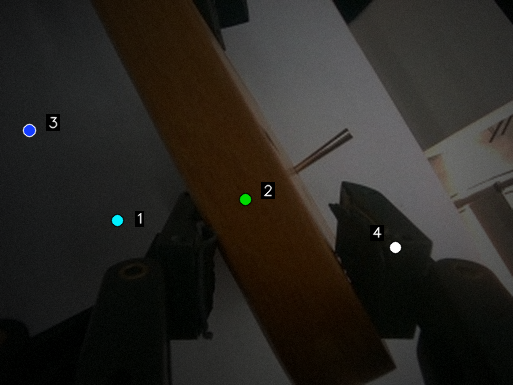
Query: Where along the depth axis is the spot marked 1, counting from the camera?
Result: 16.5 centimeters
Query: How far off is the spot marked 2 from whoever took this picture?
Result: 8.1 centimeters
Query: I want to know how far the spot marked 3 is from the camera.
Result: 15.9 centimeters
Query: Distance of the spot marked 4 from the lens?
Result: 7.3 centimeters
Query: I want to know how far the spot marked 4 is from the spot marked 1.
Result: 13.3 centimeters
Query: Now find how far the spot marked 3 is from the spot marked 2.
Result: 13.3 centimeters
